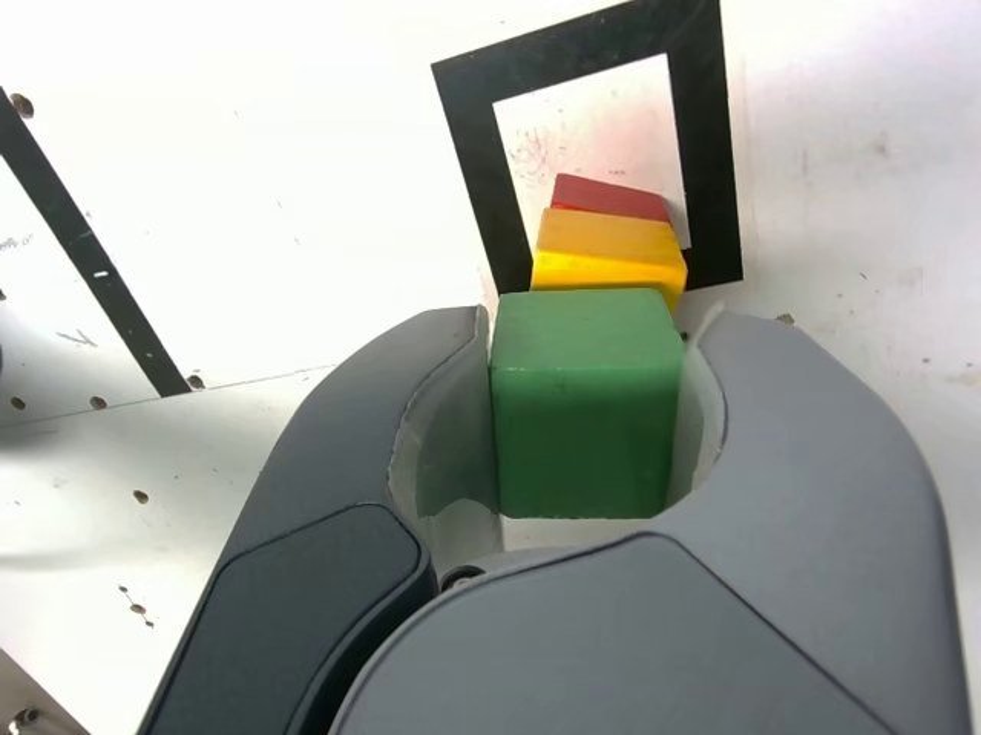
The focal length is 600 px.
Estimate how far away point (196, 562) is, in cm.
38.0
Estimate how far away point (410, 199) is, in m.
0.24
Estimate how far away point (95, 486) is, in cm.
35.5
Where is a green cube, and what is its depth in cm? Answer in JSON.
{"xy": [615, 447], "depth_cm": 11.7}
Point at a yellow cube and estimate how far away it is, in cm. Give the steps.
Location: (587, 251)
Edge pixels: (536, 246), (686, 269)
Size in the image = sqrt((686 - 536)^2 + (269 - 246)^2) = 152 px
Real size: about 3.9 cm
Depth = focal length * real size / size in the image = 600 * 3.9 / 152 = 15.4 cm
